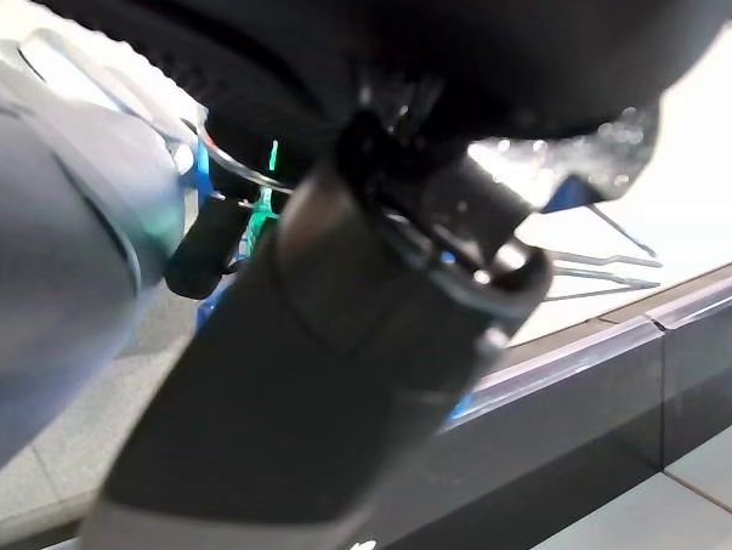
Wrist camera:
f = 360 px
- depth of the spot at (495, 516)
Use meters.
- 0.566 meters
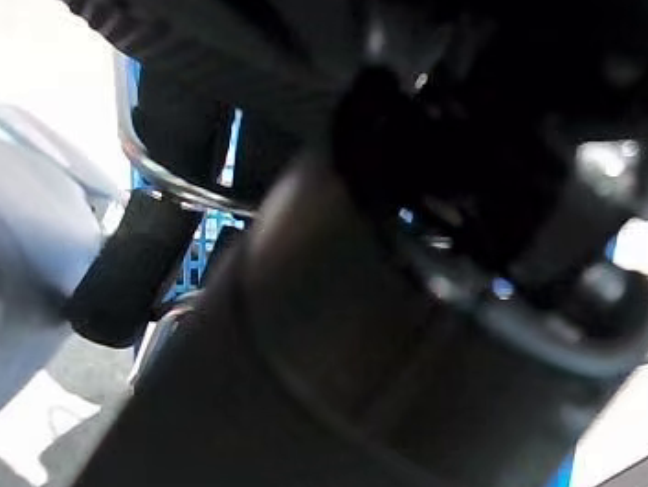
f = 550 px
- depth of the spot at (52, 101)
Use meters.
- 0.586 meters
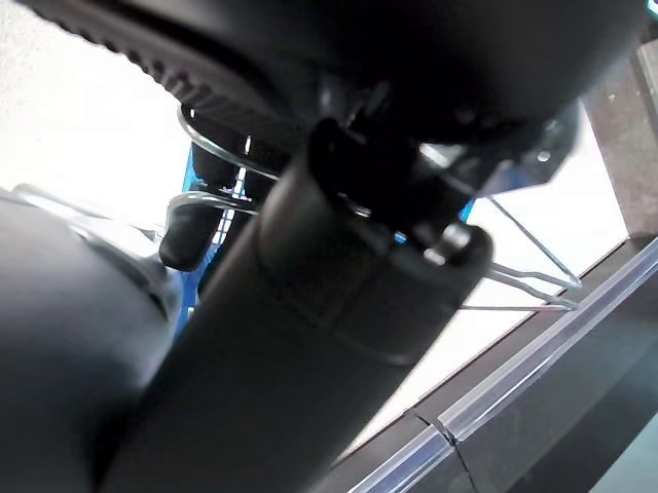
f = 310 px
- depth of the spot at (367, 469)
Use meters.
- 0.522 meters
